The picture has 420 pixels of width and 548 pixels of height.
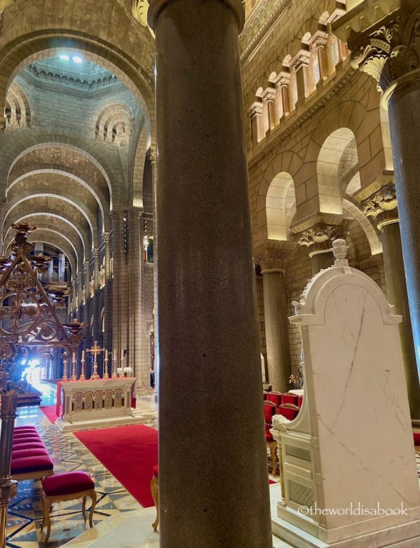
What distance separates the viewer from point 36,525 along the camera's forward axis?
3637mm

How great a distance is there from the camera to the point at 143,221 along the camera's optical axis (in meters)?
18.5

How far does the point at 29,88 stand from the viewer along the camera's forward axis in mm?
16641

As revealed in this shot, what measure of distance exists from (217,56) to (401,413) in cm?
237

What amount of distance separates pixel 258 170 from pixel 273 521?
856 centimetres

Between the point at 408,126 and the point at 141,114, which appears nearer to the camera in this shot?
the point at 408,126

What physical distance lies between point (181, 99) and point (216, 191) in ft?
1.56

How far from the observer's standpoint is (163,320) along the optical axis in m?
1.70

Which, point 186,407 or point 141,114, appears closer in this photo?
point 186,407

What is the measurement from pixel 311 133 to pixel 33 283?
623cm

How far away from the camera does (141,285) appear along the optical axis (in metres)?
17.7

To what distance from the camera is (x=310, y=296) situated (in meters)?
2.58

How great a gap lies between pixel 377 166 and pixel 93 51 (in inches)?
337

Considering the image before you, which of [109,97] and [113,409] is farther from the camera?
[109,97]

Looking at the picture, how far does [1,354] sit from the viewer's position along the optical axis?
11.6 ft

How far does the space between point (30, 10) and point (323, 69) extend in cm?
702

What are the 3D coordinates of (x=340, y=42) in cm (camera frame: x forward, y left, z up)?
(736, -232, 413)

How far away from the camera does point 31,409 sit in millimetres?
13164

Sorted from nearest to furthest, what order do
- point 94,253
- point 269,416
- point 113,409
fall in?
1. point 269,416
2. point 113,409
3. point 94,253

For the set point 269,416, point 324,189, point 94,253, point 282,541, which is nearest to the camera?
point 282,541

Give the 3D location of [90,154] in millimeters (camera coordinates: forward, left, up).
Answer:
(18047, 5234, 5234)

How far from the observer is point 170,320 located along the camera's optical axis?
5.47 feet

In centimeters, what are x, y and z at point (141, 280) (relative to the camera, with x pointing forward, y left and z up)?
(1748, 292, -26)
